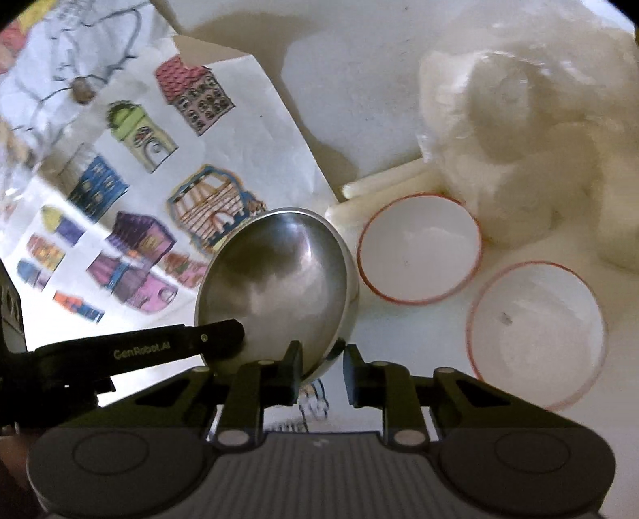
The depth of the steel bowl at pixel <278, 289> is 192 mm.
The spot at pixel <304, 255> sits 187 mm from the camera.
The distance of the spot at pixel <304, 255> from the steel bowl at pixel <278, 289> is about 28 mm.
The spot at pixel <513, 178> lies at a distance from the spot at pixel <384, 246> of about 109 mm.
From the lens, the spot at pixel <513, 178> is about 152 mm away.
The camera's distance to the spot at pixel <435, 387> comes out to 79 mm.
Along the camera's viewing axis, the spot at pixel <484, 429> is 50 mm out.
